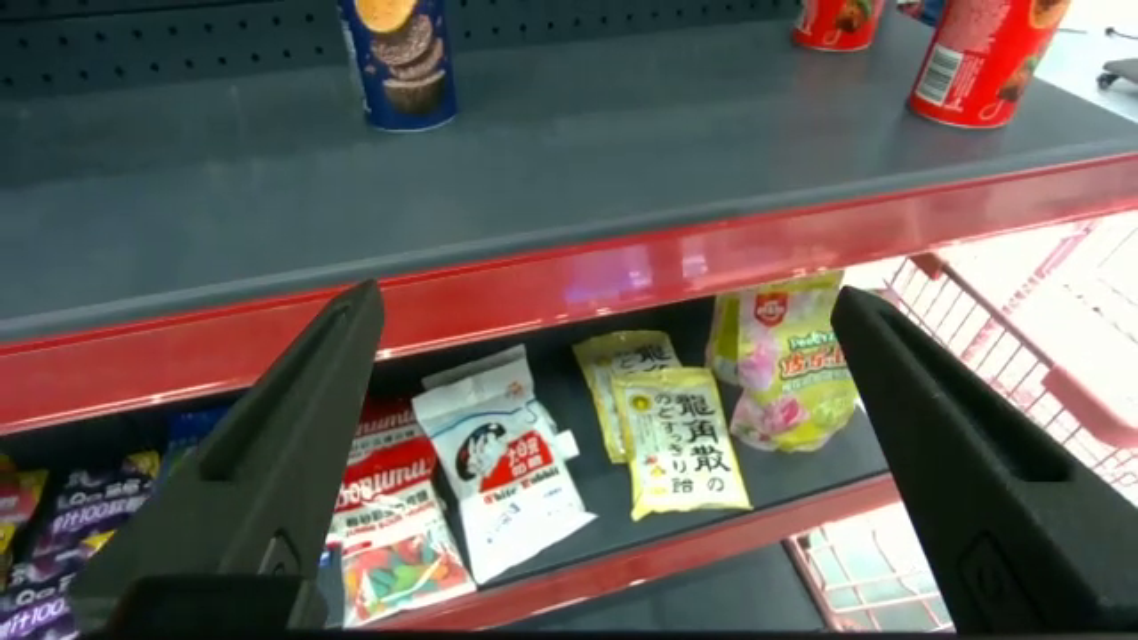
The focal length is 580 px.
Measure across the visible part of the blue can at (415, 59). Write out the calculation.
Real size ≈ 6.0 cm
Opposite edges: (357, 68), (448, 55)
Size in pixels = sqrt((448 - 357)^2 + (68 - 55)^2) = 92 px
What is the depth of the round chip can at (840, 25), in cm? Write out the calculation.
Real size ≈ 6.6 cm
Opposite edges: (795, 25), (877, 25)
Size in pixels = 877 - 795 = 82 px
Distance from the camera = focal length * real size / size in pixels = 580 * 6.6 / 82 = 46.7 cm
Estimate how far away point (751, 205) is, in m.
0.321
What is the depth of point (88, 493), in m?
0.633
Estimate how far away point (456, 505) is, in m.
0.624
